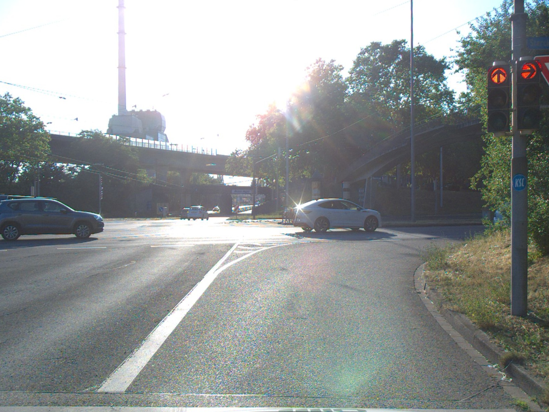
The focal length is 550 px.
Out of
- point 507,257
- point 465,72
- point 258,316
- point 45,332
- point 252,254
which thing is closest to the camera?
point 45,332

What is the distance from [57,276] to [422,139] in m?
40.6

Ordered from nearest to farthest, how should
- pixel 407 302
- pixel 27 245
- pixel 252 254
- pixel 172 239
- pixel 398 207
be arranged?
pixel 407 302 → pixel 252 254 → pixel 27 245 → pixel 172 239 → pixel 398 207

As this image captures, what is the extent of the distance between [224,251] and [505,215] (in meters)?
8.54

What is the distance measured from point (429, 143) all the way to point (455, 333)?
43411 mm

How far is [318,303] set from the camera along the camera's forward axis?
27.6ft

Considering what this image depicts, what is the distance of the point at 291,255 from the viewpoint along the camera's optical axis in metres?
15.8

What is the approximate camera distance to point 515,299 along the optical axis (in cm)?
708

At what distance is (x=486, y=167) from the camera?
41.4 feet

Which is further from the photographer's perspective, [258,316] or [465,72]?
[465,72]

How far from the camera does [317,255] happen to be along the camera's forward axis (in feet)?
51.8

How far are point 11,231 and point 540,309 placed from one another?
66.5 feet

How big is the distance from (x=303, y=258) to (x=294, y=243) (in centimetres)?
507

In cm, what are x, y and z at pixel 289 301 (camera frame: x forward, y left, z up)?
(856, -23, -141)

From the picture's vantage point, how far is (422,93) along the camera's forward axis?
71801mm

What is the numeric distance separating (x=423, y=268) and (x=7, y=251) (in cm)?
1268

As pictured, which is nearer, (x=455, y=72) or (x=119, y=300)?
(x=119, y=300)

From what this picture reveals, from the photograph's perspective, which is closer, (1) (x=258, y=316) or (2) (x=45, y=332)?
(2) (x=45, y=332)

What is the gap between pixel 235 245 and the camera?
761 inches

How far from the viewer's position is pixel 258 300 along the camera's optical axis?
28.5 feet

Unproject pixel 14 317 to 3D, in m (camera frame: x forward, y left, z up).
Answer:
(7.55, 3.47, -1.41)

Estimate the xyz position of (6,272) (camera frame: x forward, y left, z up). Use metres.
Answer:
(12.25, 5.83, -1.37)

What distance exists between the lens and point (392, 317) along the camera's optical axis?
7.47 m
